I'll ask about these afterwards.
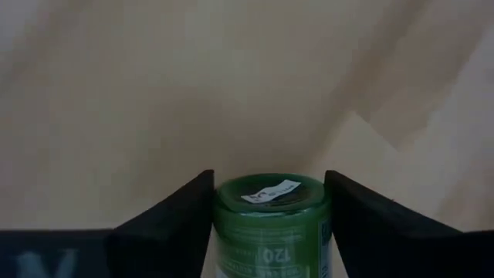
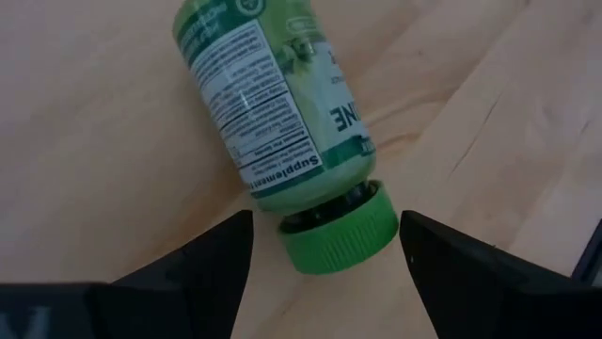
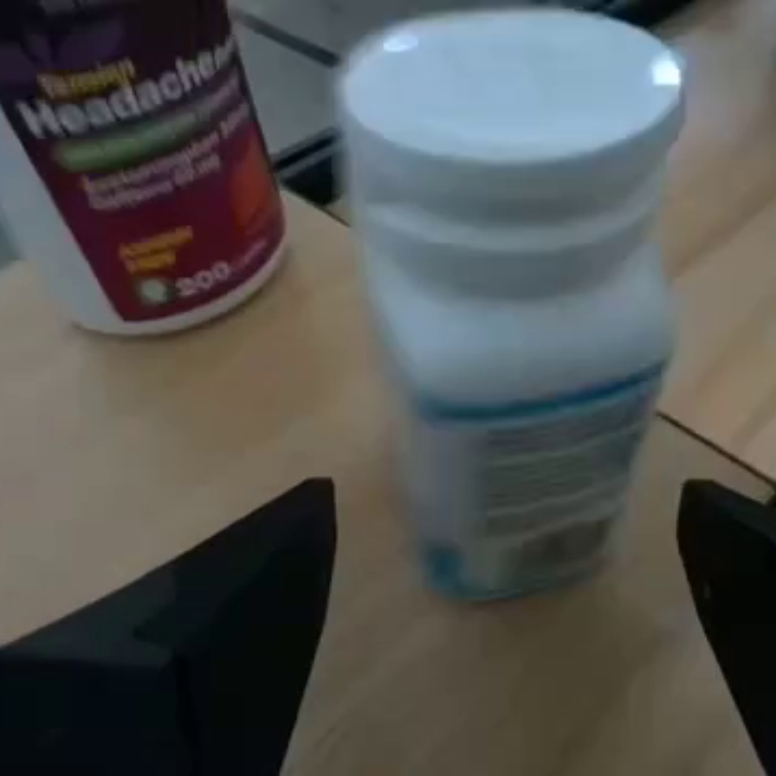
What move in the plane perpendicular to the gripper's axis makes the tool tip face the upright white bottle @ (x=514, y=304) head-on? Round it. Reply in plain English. Aiming the tool tip at the upright white bottle @ (x=514, y=304) without moving forward requires 0.00 meters left and 0.04 meters up.
